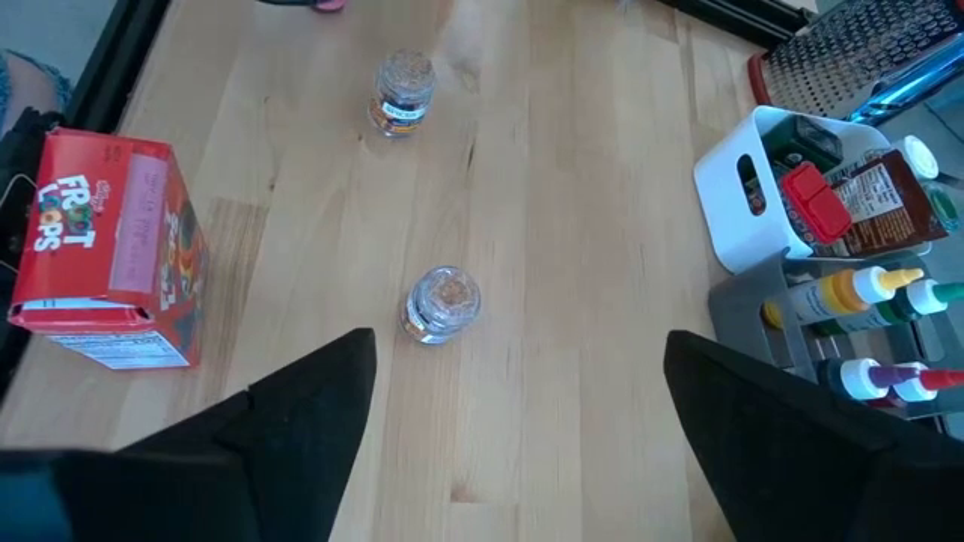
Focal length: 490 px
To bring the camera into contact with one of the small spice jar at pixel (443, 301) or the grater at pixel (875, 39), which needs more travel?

the grater

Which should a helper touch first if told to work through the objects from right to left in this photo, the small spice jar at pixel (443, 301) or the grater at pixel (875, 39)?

the grater

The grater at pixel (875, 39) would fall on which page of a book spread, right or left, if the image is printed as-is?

right

